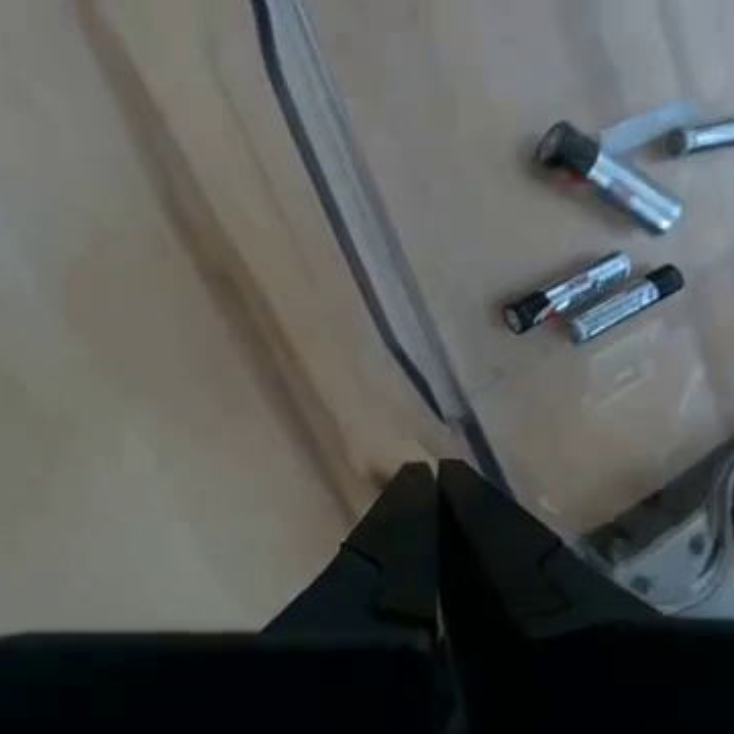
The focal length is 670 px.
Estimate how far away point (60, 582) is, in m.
0.179
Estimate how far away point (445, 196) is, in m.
0.198
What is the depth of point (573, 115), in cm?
20.6
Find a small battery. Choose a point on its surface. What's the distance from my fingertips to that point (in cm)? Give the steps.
Where the fingertips would meet: at (424, 484), depth ≈ 10.9 cm
Small battery: at (659, 284), depth ≈ 21.9 cm
Forward = object depth − fingertip depth = 21.9 − 10.9 = 11.0 cm
Right of the fingertips ≈ 8.9 cm
Down from the fingertips ≈ -4.7 cm
Total distance = √(forward² + right² + down²) = √(11.0² + 8.9² + (-4.7)²) = 14.9 cm
